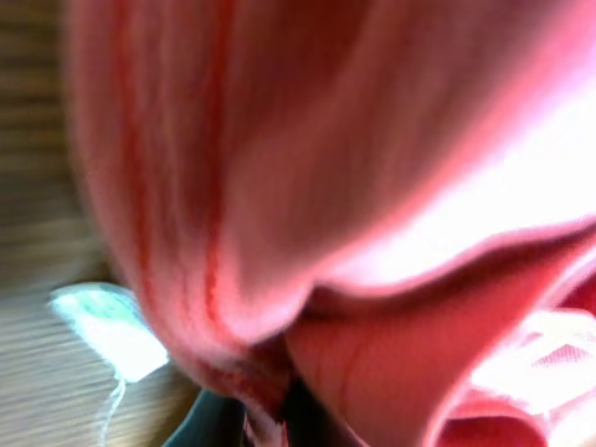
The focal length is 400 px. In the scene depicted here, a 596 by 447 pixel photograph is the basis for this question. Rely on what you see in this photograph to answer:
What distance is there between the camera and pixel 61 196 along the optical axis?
0.063m

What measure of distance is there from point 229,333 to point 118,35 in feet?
0.183

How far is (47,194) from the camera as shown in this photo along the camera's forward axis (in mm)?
62

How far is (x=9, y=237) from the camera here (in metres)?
0.064

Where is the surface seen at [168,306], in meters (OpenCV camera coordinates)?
(-0.025, 0.016, 0.076)

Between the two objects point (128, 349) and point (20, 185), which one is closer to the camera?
point (20, 185)

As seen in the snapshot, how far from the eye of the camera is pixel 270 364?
0.085m

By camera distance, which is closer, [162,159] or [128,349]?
[162,159]

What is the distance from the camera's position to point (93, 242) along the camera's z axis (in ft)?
0.231

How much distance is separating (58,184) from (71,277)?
0.79 inches

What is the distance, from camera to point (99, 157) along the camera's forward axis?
61mm

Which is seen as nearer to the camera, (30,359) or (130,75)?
(130,75)

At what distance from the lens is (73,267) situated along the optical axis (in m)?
0.072

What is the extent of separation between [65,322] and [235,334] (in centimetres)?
3.5

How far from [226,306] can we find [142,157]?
1.27 inches

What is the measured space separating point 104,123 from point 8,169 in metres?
0.016

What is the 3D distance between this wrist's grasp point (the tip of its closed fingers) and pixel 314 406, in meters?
0.032

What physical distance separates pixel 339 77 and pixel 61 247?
56mm

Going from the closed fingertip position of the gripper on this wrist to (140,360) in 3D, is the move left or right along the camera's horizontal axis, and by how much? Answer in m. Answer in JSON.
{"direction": "left", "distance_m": 0.028}

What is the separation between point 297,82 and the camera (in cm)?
6.4

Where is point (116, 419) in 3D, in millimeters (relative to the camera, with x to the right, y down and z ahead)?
(-48, 52, 102)

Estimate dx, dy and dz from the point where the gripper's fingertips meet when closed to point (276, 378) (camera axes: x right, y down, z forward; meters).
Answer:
(0.004, -0.003, -0.015)

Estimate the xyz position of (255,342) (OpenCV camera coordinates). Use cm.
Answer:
(-0.9, 2.4, 8.2)

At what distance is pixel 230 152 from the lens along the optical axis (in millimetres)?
66
